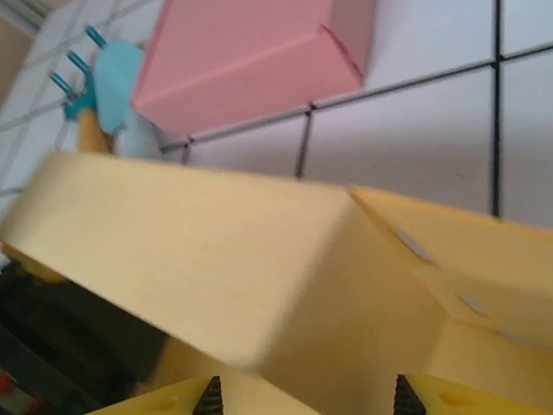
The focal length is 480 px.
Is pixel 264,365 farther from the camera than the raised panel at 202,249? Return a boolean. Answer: false
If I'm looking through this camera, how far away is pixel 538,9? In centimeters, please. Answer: 21.0 centimetres
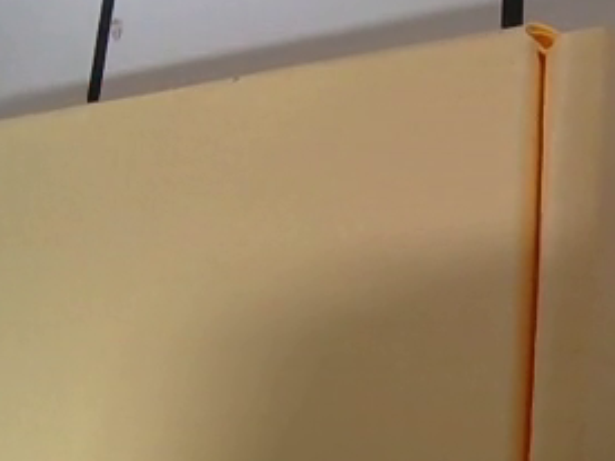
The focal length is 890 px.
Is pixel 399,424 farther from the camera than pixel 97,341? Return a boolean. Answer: false
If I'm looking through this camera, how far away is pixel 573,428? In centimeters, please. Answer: 8.6 centimetres
